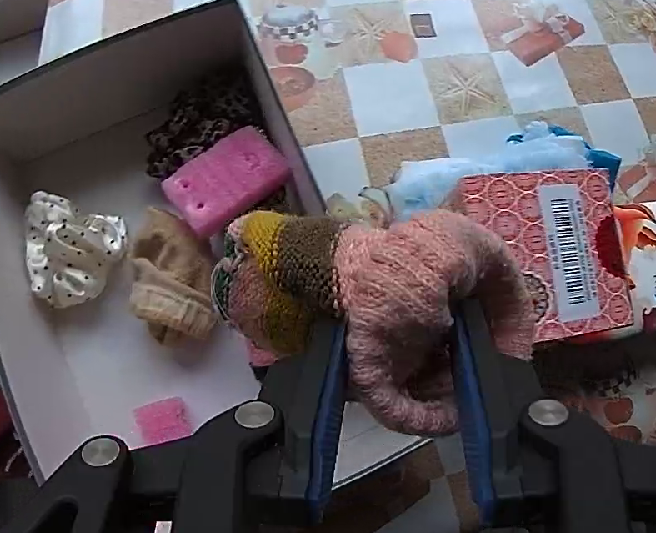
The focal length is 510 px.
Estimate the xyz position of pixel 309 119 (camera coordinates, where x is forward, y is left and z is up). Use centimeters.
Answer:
(37.5, 1.5, 10.9)

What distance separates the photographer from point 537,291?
0.204 meters

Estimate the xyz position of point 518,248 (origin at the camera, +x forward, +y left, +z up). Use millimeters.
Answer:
(208, -81, 7)

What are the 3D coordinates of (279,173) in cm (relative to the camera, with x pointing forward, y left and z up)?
(30.4, 3.0, 5.5)

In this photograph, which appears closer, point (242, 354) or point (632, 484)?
point (632, 484)

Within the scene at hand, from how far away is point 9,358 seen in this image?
0.248 m

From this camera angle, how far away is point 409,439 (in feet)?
0.836

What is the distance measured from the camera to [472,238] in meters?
0.115

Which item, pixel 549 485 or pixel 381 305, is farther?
pixel 381 305

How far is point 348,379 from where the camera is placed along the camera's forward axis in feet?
0.355

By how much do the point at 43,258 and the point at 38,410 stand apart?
0.099 meters

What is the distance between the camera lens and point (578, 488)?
6.3cm

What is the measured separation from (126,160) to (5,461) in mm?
471

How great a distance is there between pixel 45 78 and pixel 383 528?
364 millimetres

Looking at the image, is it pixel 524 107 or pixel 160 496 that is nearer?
pixel 160 496

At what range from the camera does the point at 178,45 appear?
0.307 m

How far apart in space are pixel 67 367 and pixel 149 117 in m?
0.194

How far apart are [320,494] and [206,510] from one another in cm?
1.9

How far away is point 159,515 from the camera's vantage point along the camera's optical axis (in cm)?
7.5

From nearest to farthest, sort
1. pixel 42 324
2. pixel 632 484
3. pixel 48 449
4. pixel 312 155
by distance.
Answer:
pixel 632 484 < pixel 48 449 < pixel 42 324 < pixel 312 155

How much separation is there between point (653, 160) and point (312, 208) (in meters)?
0.317

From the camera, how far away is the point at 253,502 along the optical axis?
0.241 feet

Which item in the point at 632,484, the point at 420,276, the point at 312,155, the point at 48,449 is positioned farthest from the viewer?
the point at 312,155
